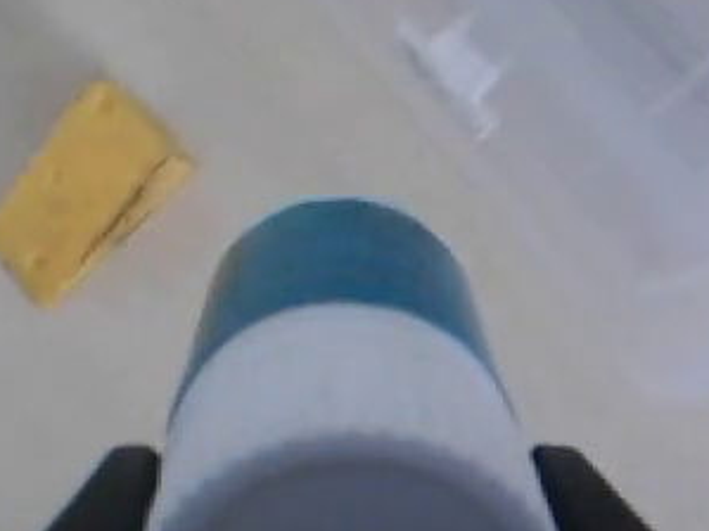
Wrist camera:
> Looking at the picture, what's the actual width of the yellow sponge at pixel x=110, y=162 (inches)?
1.5 in
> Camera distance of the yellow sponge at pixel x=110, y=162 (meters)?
0.357 m
